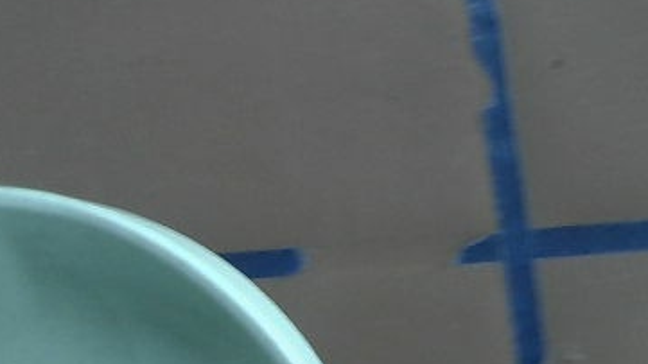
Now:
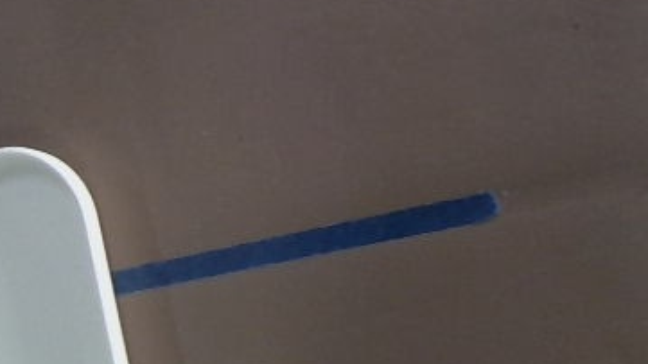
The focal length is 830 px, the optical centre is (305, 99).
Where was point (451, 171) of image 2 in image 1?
[263, 230]
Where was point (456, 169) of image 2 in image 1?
[268, 229]
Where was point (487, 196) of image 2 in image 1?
[295, 251]
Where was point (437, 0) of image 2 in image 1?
[266, 61]
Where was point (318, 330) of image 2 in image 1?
hidden
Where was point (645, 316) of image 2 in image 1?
out of view
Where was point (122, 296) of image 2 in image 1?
out of view
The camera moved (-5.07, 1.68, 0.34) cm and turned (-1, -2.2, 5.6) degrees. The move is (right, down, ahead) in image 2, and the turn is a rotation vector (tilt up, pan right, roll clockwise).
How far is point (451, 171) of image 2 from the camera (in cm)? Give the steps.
Match in image 1: (263, 230)
Lens distortion: small
With the camera's turn undone = (263, 230) rotated by (1, 2.2, -5.6) degrees = (307, 217)
Parallax in x = 307 − 451 = -144 px
Pixels from centre = 307 − 305 = 2 px
Depth = (focal length × move right − pixels from centre × move ahead) ÷ parallax = (830 × (-5.07) − 2 × 0.34) ÷ (-144) = (-4208.1 − 0.68) ÷ (-144) = -4208.78 ÷ (-144) = 29.2 cm
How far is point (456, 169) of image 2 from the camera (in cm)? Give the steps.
Match in image 1: (268, 229)
Lens distortion: small
With the camera's turn undone = (268, 229) rotated by (1, 2.2, -5.6) degrees = (312, 216)
Parallax in x = 312 − 456 = -144 px
Pixels from centre = 312 − 305 = 7 px
Depth = (focal length × move right − pixels from centre × move ahead) ÷ parallax = (830 × (-5.07) − 7 × 0.34) ÷ (-144) = (-4208.1 − 2.38) ÷ (-144) = -4210.48 ÷ (-144) = 29.2 cm
